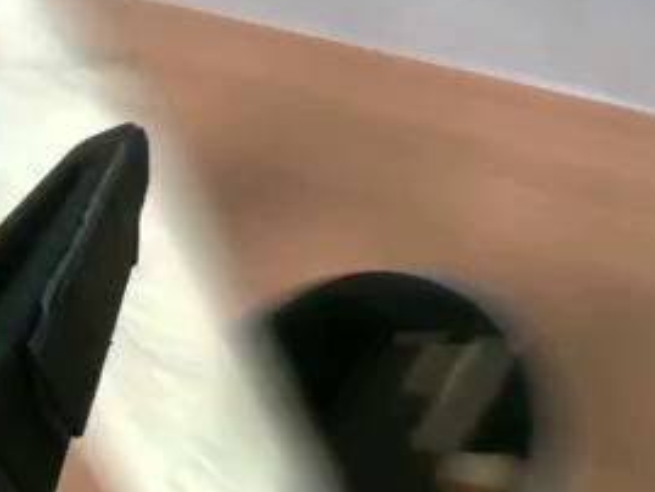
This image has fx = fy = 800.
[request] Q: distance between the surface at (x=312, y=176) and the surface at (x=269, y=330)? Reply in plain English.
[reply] distance from the surface at (x=312, y=176) to the surface at (x=269, y=330) is roughly 39.9cm
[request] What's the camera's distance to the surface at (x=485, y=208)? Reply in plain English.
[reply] In camera coordinates, the surface at (x=485, y=208) has a depth of 67.0cm.
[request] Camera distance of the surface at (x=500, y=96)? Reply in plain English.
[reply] The surface at (x=500, y=96) sits 78.2cm from the camera.
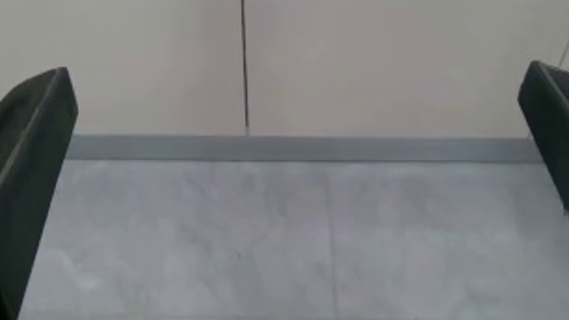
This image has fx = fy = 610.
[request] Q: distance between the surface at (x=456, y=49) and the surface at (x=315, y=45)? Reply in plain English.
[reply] distance from the surface at (x=456, y=49) to the surface at (x=315, y=45) is roughly 18.9cm
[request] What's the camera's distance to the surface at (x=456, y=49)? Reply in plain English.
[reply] In camera coordinates, the surface at (x=456, y=49) has a depth of 80.2cm.
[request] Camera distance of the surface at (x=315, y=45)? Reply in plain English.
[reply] The surface at (x=315, y=45) sits 79.2cm from the camera.
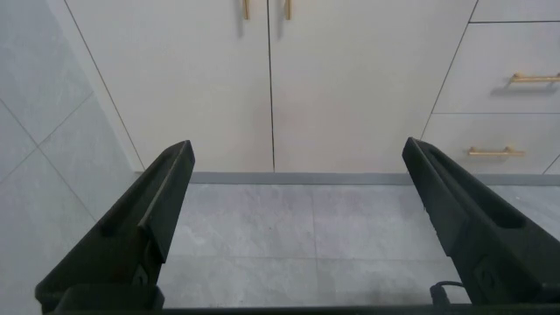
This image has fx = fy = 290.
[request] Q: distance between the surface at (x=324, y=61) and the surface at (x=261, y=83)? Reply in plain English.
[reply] distance from the surface at (x=324, y=61) to the surface at (x=261, y=83) is roughly 16.0cm
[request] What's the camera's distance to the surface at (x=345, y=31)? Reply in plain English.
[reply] In camera coordinates, the surface at (x=345, y=31) has a depth of 60.7cm.
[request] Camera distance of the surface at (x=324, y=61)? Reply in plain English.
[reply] The surface at (x=324, y=61) sits 65.5cm from the camera.
